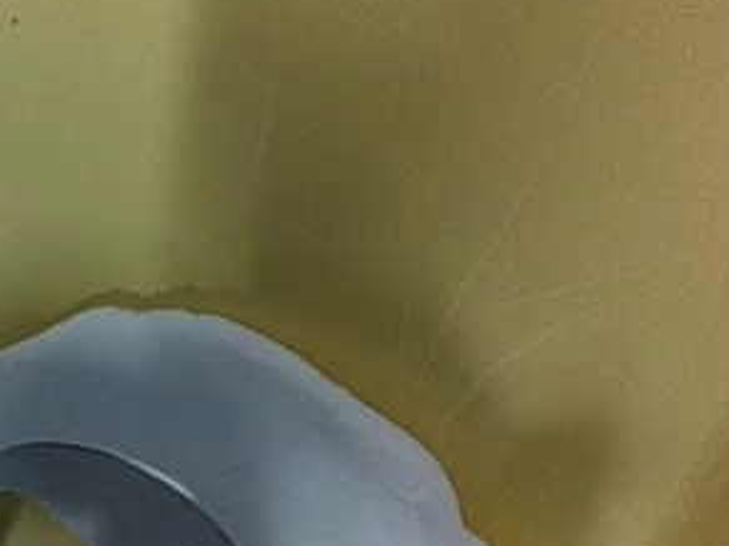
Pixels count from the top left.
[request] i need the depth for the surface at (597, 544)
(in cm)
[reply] 10.2 cm.
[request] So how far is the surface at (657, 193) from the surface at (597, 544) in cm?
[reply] 4.4 cm.
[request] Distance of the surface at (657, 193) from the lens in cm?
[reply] 8.6 cm.
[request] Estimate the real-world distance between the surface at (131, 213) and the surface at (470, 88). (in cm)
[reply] 4.3 cm.
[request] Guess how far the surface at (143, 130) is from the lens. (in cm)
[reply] 9.7 cm.
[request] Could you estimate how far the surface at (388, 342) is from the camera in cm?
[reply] 9.9 cm.
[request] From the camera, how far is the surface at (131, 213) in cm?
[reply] 10.1 cm.
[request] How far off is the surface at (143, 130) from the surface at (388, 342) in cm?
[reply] 3.7 cm.
